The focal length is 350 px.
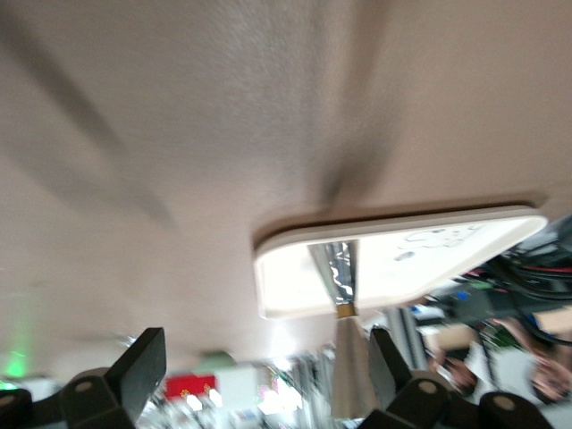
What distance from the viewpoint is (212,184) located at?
6.64 inches

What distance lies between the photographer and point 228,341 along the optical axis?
31.58 inches

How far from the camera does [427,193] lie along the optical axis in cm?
21.3

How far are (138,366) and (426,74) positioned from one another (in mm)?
147

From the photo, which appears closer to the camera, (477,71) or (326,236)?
(477,71)

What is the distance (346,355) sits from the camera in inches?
8.81

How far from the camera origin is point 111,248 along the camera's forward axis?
22.5 centimetres

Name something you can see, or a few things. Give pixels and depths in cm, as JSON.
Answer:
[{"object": "bottle", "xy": [344, 296], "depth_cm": 25.4}, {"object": "tray", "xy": [295, 286], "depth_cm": 37.6}]

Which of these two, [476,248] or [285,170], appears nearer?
[285,170]

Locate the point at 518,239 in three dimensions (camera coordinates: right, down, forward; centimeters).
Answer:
(19.2, 1.7, 28.7)

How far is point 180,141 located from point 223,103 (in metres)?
0.03

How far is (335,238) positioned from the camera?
22.7 centimetres

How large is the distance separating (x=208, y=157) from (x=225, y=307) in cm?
33.0

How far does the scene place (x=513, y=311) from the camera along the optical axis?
1.651 feet

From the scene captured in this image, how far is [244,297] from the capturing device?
40.9 centimetres

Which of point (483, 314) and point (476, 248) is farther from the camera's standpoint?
point (483, 314)

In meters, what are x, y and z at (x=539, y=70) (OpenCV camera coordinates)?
(0.092, -0.055, 0.127)
